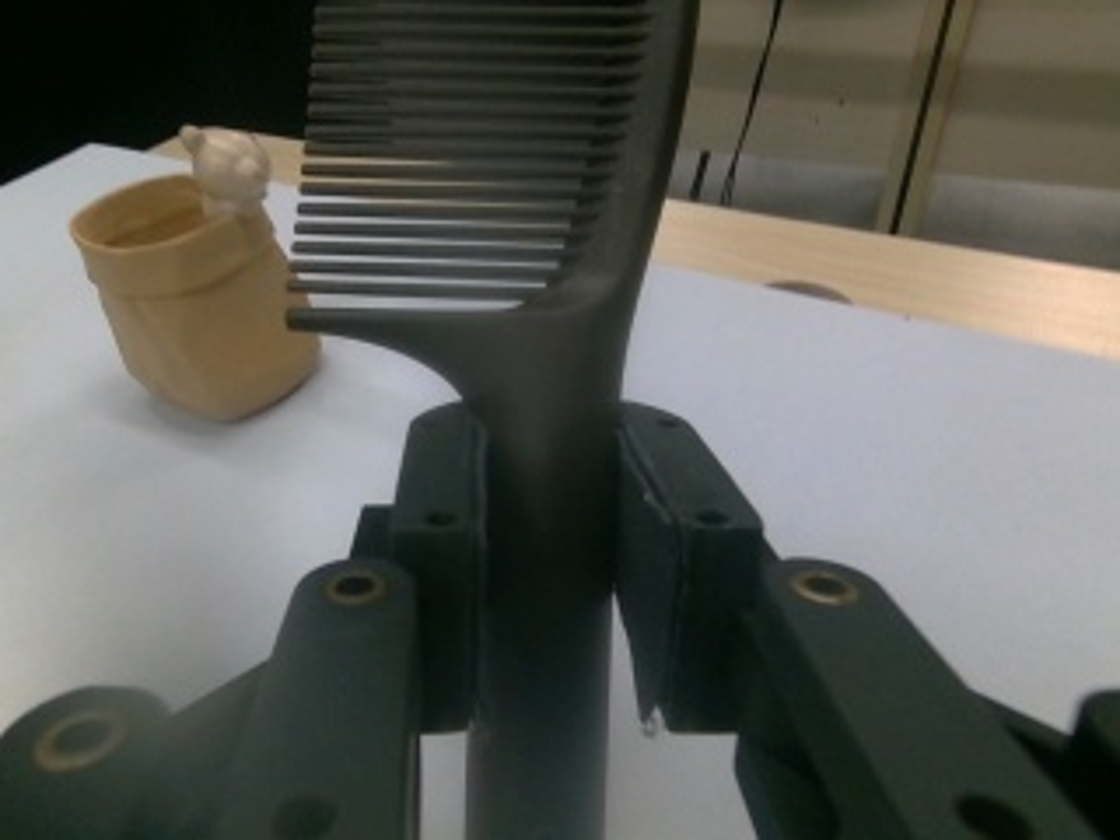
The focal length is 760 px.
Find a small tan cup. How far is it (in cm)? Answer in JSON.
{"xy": [194, 295], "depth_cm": 27.4}
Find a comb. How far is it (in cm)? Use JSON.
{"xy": [558, 316], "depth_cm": 8.4}
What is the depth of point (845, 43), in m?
1.237
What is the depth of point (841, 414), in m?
0.263
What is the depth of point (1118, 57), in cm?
106.4
